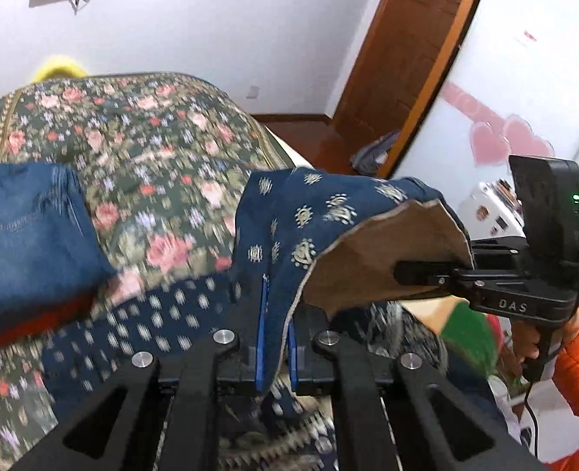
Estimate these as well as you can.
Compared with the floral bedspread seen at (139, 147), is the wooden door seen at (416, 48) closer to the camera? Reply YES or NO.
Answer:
NO
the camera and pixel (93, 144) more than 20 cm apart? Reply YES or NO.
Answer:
YES
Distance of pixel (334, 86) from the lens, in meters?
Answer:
2.064
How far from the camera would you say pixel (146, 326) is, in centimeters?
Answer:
24.2
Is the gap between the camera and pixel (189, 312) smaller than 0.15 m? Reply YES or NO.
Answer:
NO
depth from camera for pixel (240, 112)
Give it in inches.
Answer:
26.5
